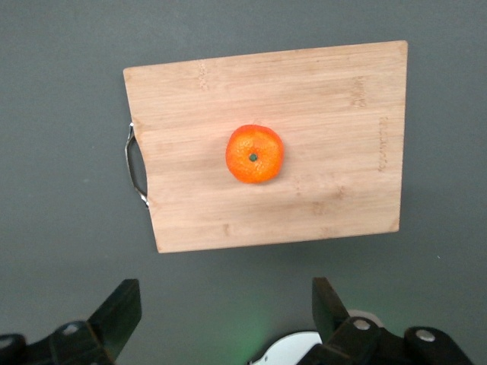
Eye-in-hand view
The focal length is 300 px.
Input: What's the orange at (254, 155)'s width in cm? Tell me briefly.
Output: Around 6.3 cm, I'd say.
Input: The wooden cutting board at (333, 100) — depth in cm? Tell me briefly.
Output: 35.4 cm.
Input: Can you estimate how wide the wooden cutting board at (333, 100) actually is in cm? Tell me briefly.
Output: My estimate is 32.6 cm.
